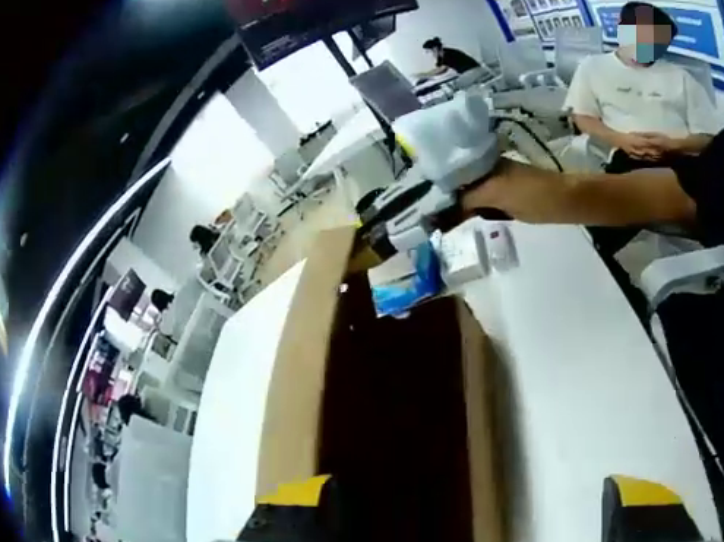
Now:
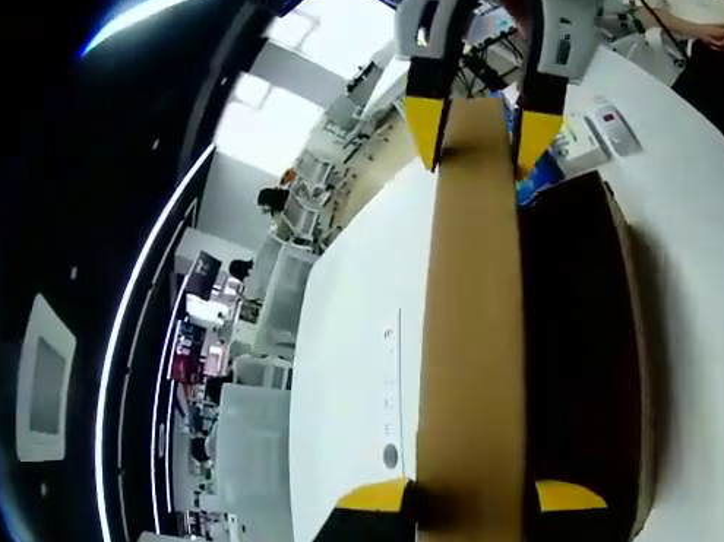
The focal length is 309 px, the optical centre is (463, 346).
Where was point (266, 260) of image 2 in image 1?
[187, 299]
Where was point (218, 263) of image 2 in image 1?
[143, 286]
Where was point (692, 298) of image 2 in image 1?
[533, 402]
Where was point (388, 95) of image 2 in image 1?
[332, 160]
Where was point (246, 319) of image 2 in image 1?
[158, 352]
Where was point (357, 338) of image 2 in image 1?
[256, 402]
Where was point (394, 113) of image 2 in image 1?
[332, 180]
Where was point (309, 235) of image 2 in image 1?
[229, 283]
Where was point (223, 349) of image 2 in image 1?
[131, 377]
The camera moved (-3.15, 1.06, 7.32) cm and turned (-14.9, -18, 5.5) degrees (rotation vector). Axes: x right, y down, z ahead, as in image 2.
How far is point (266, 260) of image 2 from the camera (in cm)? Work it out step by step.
Same point in image 1: (187, 299)
Lens distortion: too large to triangulate
Depth ≈ 246.4 cm
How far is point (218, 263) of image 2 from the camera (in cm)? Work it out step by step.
Same point in image 1: (143, 286)
Lens distortion: too large to triangulate
Depth ≈ 256.6 cm
